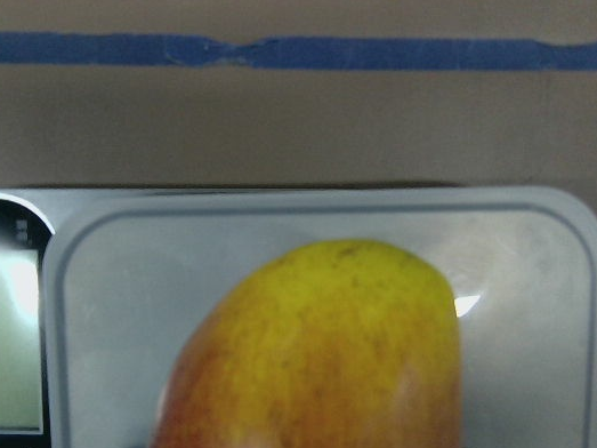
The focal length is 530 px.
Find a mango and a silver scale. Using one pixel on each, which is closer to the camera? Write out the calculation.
Mango: at (313, 398), depth ≈ 11.2 cm
Silver scale: at (525, 295), depth ≈ 14.1 cm
Compare the depths: 11.2 < 14.1
Answer: mango
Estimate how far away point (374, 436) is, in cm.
11.1
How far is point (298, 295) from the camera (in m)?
0.124
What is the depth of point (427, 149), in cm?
17.4
